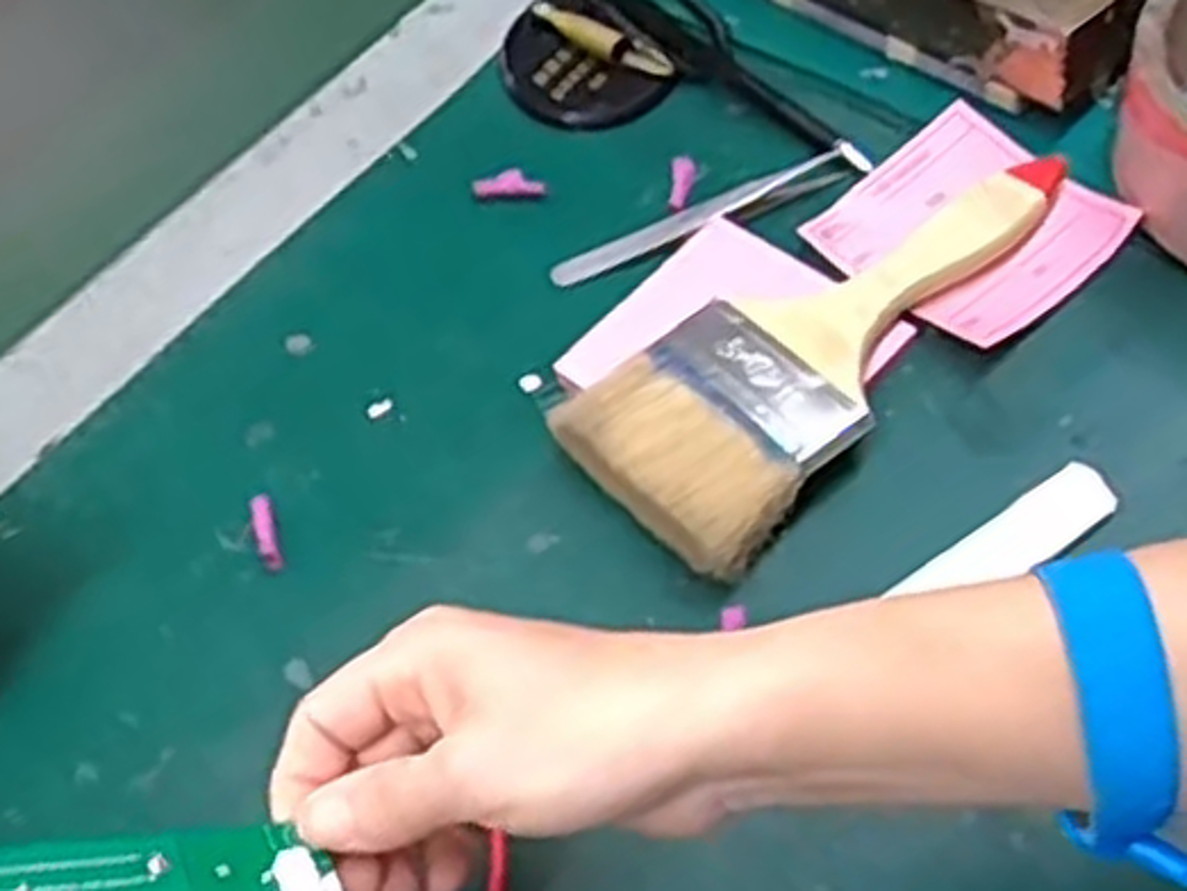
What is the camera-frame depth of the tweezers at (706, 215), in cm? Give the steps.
Opposite edges: (550, 279), (861, 154)
True size across the view ≈ 11.9 cm
Size in pixels = √((861 − 550)² + (279 − 154)²) = 335 px
Focal length ≈ 1460 px
Distance from the camera = focal length × true size / size in pixels = 1460 × 11.9 / 335 = 51.9 cm
